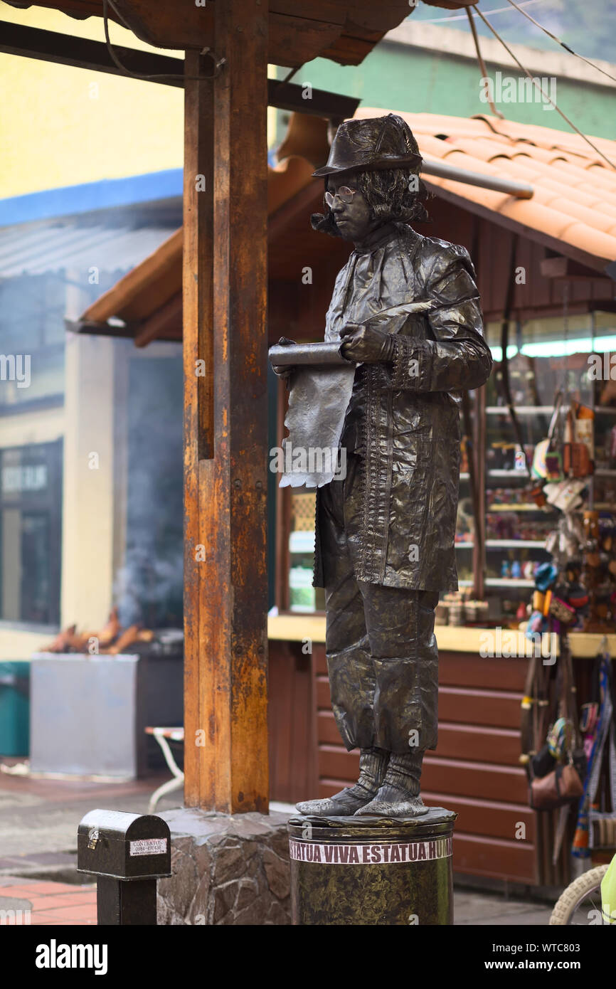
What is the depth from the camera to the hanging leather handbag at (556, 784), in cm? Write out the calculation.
Edges: (530, 801), (582, 781)
Physical size across the view ≈ 27.5 cm
Size in pixels = √((582 - 530)² + (801 - 781)²) = 56 px
Focal length ≈ 1410 px
Distance = focal length · physical size / size in pixels = 1410 · 27.5 / 56 = 692.4 cm
